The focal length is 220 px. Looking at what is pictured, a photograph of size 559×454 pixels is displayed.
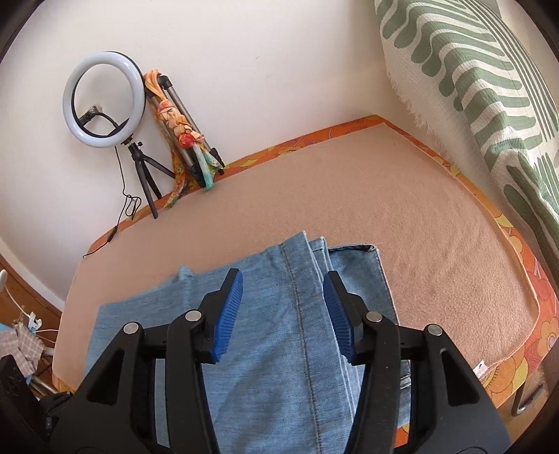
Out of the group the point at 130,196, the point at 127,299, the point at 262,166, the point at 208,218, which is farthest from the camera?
the point at 130,196

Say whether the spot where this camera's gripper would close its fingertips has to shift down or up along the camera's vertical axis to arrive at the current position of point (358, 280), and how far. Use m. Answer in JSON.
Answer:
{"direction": "down", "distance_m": 0.022}

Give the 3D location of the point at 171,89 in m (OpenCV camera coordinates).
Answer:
(-0.248, -0.296, 0.380)

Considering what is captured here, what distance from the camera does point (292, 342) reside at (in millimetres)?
174

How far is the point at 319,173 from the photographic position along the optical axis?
40.0 cm

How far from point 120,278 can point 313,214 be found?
0.456 metres

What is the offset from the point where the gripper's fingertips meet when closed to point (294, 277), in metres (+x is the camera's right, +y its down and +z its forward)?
(0.013, 0.023, 0.088)

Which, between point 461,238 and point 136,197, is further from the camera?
point 136,197

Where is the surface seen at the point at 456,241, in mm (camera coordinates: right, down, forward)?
(226, 28, 207)

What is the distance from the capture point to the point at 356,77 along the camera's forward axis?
450 millimetres

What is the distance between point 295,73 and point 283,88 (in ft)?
0.160

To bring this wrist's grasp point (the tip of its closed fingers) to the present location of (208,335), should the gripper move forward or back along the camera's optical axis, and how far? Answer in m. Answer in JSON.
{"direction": "back", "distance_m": 0.061}

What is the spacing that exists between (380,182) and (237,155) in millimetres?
388

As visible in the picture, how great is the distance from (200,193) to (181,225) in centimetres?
10.5

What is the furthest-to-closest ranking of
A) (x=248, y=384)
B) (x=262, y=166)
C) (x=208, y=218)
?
(x=262, y=166)
(x=208, y=218)
(x=248, y=384)

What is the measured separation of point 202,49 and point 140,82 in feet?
0.535

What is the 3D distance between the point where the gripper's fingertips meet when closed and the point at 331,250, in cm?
10.9

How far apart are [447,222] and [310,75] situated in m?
0.449

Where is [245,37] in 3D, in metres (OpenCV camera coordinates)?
(-0.082, -0.425, 0.362)

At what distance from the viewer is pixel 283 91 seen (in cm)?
46.7

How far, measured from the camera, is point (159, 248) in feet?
1.353

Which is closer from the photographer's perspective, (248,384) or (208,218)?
(248,384)

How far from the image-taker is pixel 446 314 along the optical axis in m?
0.159

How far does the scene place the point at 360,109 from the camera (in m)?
0.512

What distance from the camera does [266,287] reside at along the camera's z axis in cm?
22.3

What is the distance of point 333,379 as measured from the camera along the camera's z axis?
14.1 cm
